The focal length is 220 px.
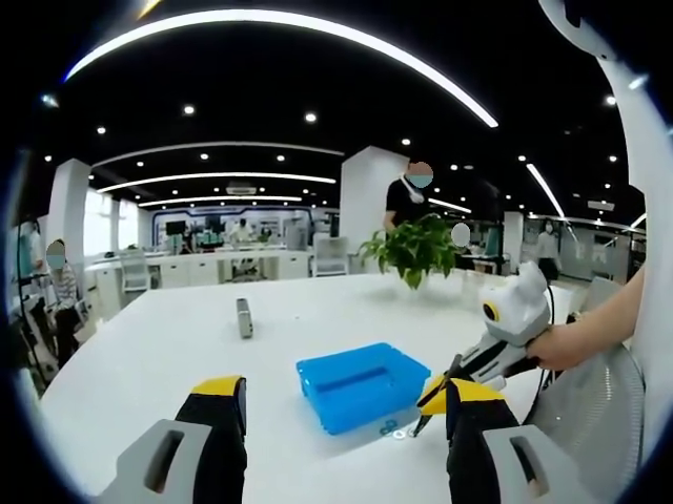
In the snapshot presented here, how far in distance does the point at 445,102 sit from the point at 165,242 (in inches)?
238.83

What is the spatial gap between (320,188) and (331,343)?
16.725 feet

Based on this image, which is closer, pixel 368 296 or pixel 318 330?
pixel 318 330

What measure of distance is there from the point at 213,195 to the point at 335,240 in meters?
3.890

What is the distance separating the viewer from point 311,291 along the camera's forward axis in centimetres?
94.0

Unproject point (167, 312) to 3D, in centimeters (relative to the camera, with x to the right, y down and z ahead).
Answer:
(-60.8, 12.7, 55.0)

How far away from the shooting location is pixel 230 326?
52.7 cm

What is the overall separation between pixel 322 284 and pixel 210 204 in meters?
5.233

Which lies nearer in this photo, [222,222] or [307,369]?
[307,369]

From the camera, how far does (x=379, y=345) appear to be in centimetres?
37.2

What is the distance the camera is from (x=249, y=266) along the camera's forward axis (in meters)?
4.421

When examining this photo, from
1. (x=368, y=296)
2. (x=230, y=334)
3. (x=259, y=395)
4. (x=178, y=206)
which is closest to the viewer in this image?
(x=259, y=395)

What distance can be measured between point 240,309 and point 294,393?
0.270 metres

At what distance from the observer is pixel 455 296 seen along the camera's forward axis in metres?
0.904

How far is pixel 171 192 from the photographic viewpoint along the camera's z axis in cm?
419.9

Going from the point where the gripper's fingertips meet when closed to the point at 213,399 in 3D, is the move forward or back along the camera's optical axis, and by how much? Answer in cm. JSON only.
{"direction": "back", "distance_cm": 4.4}

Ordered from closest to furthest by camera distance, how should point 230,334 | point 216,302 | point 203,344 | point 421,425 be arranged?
point 421,425
point 203,344
point 230,334
point 216,302

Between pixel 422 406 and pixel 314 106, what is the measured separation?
3161 millimetres

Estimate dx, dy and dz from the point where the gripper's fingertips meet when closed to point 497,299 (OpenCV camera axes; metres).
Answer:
(0.148, -0.033, 0.075)

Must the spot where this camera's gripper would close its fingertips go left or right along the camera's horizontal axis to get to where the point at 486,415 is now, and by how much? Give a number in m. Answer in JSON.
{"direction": "right", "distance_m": 0.058}

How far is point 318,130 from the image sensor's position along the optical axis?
2.949m

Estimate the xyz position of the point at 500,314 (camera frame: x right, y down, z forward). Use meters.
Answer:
(0.155, 0.041, 0.189)

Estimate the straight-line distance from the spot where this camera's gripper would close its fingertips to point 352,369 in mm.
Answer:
251

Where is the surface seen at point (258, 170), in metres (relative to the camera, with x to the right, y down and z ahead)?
(-2.068, -2.347, 4.319)

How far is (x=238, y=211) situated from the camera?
485.6cm

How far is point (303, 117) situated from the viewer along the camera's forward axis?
8.222 feet
